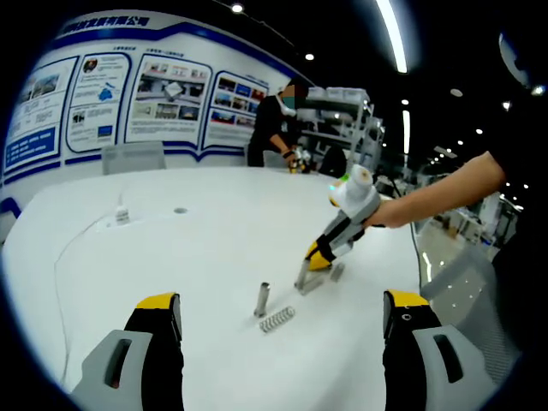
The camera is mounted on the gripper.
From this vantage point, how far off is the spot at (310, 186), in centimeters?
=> 110.2
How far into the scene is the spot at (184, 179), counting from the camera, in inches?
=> 29.0
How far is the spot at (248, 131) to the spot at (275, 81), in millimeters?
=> 1009
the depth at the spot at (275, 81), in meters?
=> 2.441
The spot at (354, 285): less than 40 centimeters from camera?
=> yep
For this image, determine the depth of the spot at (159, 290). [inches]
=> 8.0
